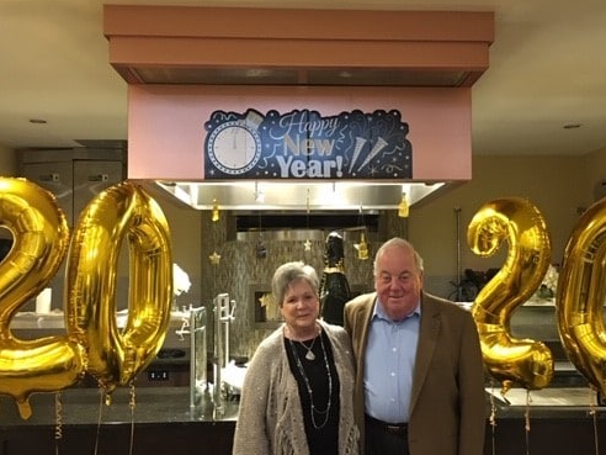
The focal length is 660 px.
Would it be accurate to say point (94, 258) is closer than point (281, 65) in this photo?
Yes

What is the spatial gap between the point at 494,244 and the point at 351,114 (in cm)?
77

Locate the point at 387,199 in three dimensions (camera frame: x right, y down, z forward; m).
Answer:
(0.44, -0.15, 3.49)

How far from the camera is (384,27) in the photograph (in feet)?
7.92

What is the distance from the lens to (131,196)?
6.64ft

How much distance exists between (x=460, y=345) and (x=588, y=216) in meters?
0.58

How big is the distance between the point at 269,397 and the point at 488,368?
29.7 inches

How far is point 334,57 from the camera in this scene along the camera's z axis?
2.42 m

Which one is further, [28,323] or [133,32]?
[28,323]

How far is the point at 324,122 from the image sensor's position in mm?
2599

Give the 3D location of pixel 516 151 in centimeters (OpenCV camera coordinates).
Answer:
(166, -59, 510)

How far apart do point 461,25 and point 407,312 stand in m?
1.12

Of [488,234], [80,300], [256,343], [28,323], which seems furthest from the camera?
[256,343]

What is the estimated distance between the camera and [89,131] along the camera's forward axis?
4451 millimetres

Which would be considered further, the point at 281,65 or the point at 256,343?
the point at 256,343

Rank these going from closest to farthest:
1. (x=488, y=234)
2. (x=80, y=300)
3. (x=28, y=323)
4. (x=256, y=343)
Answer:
(x=80, y=300) < (x=488, y=234) < (x=28, y=323) < (x=256, y=343)

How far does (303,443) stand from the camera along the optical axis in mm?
1814

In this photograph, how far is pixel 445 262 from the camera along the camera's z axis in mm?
5267

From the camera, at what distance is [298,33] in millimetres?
2405

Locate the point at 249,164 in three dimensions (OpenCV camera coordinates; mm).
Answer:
(-205, -241, 2582)

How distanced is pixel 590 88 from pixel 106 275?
8.56 feet

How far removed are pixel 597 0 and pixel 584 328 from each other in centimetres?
113

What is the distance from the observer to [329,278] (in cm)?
276
